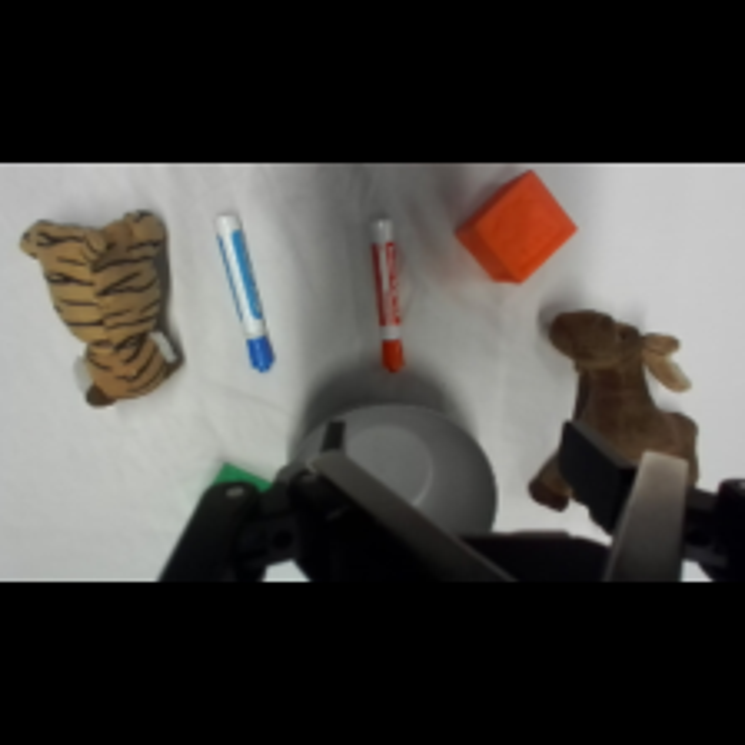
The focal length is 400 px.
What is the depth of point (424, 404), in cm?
36.1
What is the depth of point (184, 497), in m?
0.37
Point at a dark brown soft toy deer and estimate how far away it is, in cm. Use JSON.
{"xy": [616, 404], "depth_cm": 31.8}
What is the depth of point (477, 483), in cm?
33.7
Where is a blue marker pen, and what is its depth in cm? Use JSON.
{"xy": [244, 291], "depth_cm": 31.5}
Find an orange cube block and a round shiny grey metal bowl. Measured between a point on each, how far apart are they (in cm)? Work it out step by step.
Orange cube block: pixel (517, 227), depth: about 28.1 cm
Round shiny grey metal bowl: pixel (400, 463), depth: about 37.0 cm
Gap across the image: about 19.9 cm
Depth gap = 37.0 - 28.1 = 8.9 cm
Straight-line distance = sqrt(gap across the image^2 + depth gap^2) = sqrt(19.9^2 + 8.9^2) = 21.8 cm
